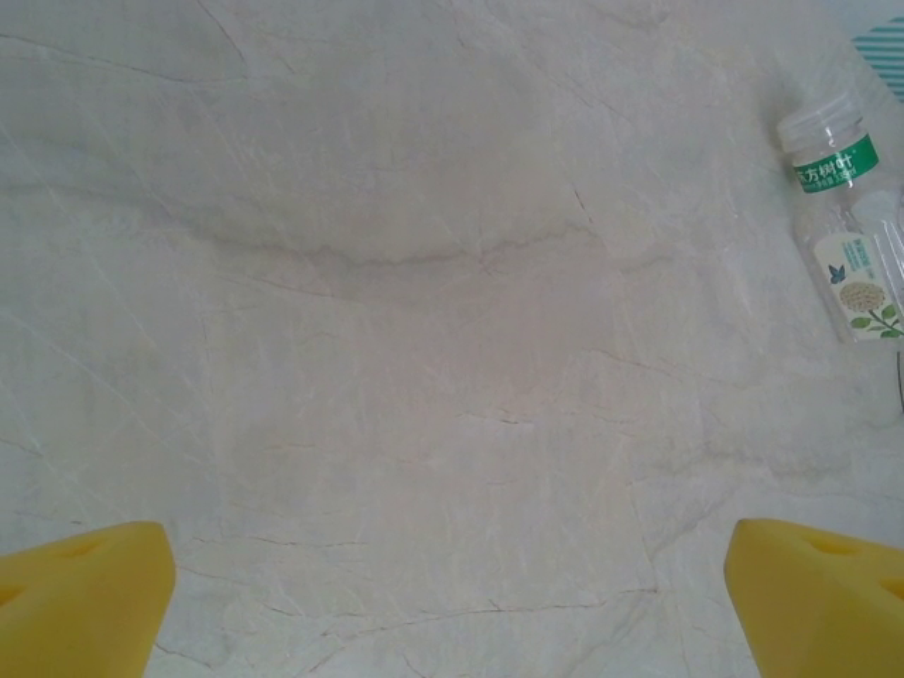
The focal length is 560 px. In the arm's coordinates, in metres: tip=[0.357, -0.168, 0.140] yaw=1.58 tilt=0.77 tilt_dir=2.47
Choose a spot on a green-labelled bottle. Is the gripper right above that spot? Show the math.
Green-labelled bottle: at (848, 226)
Where the gripper would land: (270, 476)
Error right in the image: about 0.329 m
Error up in the image: about 0.131 m
Image right, in the arm's axes = (cos(yaw), sin(yaw)) = (cos(1.58), sin(1.58)) = (-0.009, 1.000)
Image up, in the arm's axes = (-sin(yaw), cos(yaw)) = (-1.000, -0.009)
Move = error right * image right + error up * image up = 0.329 * (-0.009, 1.000) + 0.131 * (-1.000, -0.009) = (-0.134, 0.328) m
Goal = tip + move = (0.357, -0.168) + (-0.134, 0.328) = (0.223, 0.160) m
Length of the move = sqrt((-0.134)^2 + 0.328^2) = 0.354 m
Lined up (within 0.02 m)? 0.354 >= 0.02, so no
